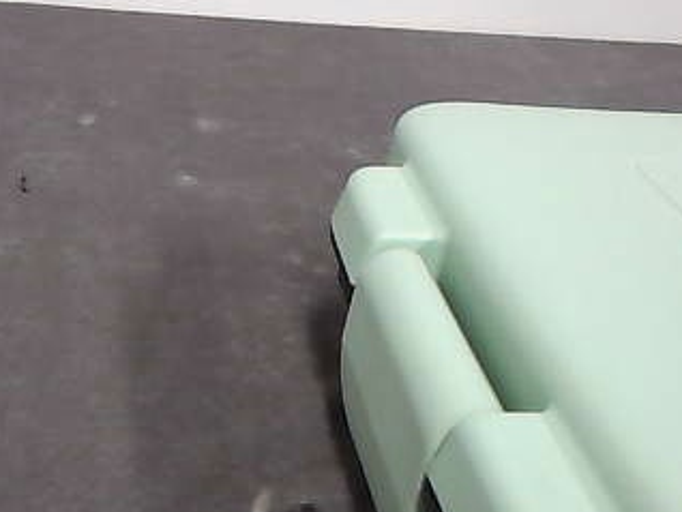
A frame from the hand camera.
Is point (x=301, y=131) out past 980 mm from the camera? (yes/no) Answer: no
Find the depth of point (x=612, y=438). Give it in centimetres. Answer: around 20.3 cm
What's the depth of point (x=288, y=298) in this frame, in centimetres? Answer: around 39.3 cm
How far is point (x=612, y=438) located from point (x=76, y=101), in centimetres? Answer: around 40.8 cm
